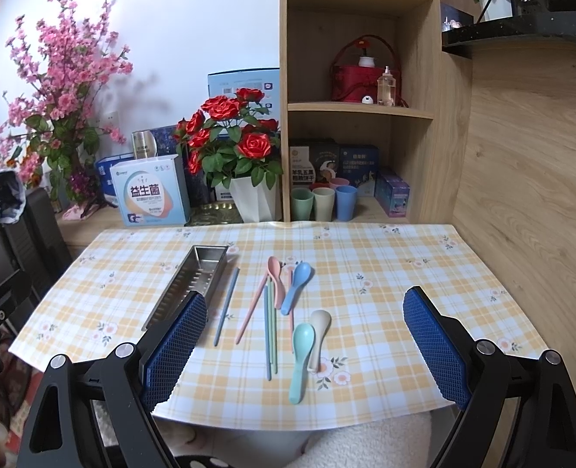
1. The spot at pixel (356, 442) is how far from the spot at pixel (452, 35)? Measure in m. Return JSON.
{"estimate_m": 0.874}
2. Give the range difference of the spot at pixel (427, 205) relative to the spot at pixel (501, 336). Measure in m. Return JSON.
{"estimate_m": 0.375}
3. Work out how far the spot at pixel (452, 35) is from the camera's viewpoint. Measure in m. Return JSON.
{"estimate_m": 0.451}
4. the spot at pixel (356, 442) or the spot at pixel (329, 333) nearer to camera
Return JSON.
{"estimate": "spot at pixel (356, 442)"}
